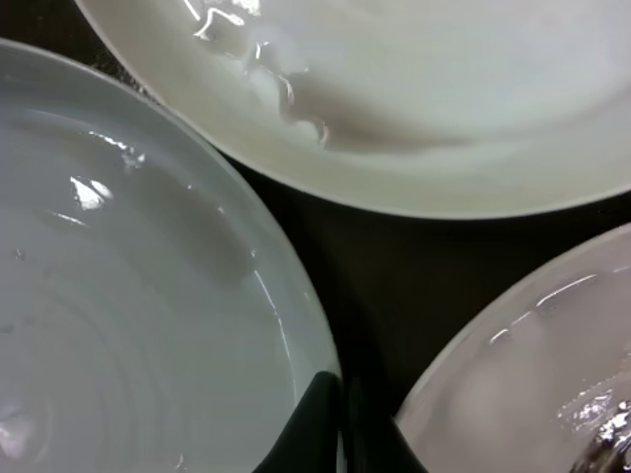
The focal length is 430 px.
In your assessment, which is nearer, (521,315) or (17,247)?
(521,315)

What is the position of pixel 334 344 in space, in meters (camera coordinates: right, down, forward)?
(0.005, 0.028, 0.109)

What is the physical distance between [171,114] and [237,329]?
5.7cm

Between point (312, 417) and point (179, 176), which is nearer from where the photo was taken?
point (312, 417)

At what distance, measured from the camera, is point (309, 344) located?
11.0 centimetres

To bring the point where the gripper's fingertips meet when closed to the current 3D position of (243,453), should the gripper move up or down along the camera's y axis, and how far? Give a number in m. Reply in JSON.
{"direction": "down", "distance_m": 0.022}

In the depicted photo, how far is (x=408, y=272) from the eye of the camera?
4.29 inches

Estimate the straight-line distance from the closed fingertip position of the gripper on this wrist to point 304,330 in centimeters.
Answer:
2.0

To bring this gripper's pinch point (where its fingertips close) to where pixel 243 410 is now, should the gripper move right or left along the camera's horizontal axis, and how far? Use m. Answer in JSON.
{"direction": "left", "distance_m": 0.024}

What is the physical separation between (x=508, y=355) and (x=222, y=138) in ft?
0.283

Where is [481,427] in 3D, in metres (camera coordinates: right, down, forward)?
(0.041, 0.047, 0.101)

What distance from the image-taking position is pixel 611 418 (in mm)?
102

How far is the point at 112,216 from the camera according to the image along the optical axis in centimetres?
11.5

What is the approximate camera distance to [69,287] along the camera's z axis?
4.62 inches

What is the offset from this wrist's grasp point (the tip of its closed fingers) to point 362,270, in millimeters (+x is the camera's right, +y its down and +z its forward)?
(6, -26, 15)

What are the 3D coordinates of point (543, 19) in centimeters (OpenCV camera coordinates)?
(5.3, -5.0, 9.4)

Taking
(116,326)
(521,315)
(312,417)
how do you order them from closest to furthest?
(312,417) < (521,315) < (116,326)

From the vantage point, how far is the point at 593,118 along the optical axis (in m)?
0.091

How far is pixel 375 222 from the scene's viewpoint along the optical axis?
0.109 m

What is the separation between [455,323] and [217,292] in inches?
2.46

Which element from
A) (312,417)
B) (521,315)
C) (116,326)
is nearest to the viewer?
(312,417)

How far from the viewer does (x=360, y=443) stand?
0.205 feet

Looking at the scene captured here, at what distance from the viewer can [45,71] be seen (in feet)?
0.373

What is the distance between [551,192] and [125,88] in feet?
0.343

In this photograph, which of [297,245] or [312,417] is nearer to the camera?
[312,417]

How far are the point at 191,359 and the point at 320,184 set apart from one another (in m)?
0.057

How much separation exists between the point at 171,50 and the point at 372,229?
2.71 inches
